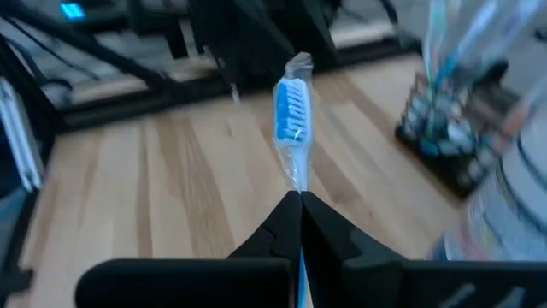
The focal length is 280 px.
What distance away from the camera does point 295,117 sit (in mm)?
121

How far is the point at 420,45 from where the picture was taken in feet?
2.00

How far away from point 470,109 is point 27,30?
57.3 cm

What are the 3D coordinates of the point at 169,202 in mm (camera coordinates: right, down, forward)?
(-135, 61, 359)

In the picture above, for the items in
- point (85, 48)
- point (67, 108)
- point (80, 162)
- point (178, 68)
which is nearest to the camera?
point (85, 48)

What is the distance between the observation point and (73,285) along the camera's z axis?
0.945 ft

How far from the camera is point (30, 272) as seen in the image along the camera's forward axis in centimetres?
29.5

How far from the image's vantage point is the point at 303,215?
86 mm

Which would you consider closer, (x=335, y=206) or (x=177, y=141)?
(x=335, y=206)

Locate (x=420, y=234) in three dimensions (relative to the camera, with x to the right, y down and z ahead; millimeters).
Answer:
(166, 91, 313)

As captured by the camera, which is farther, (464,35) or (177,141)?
(177,141)

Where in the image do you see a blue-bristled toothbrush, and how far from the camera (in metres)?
[291,111], 0.121 metres

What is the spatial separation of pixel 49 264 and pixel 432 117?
490 millimetres

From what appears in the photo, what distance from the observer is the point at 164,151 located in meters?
0.43

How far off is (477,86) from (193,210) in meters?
0.39

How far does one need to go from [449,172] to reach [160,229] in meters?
0.37

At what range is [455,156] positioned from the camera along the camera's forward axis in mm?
341

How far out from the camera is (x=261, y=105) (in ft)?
1.64
